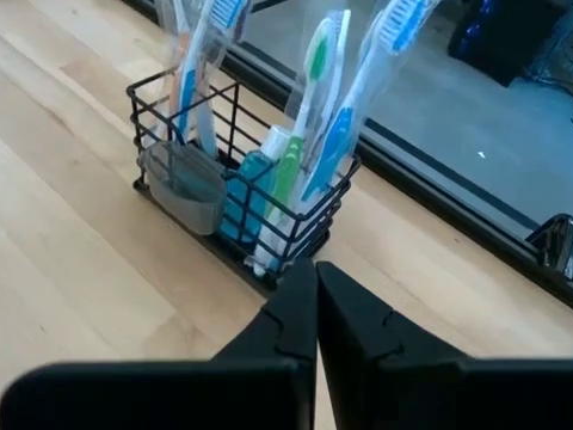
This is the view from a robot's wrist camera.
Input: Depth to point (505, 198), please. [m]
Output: 1.758 m
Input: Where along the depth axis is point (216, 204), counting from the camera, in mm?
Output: 240 mm
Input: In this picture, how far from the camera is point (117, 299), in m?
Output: 0.271 m
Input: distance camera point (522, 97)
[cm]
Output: 237.3 cm
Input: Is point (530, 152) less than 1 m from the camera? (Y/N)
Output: N
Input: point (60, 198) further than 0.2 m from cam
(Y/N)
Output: Y
